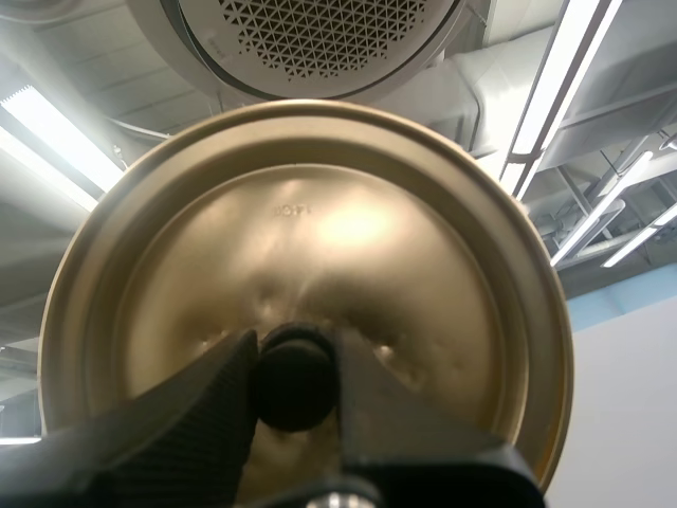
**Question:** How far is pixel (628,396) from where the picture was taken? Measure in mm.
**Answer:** About 469 mm from the camera.

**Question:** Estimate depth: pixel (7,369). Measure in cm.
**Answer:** 422.4 cm from the camera.

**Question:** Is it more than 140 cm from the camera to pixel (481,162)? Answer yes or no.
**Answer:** Yes.

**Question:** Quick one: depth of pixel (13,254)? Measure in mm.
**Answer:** The depth is 2126 mm.

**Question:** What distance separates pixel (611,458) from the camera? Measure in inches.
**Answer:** Roughly 17.6 in from the viewpoint.

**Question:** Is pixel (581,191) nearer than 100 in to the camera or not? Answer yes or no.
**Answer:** No.

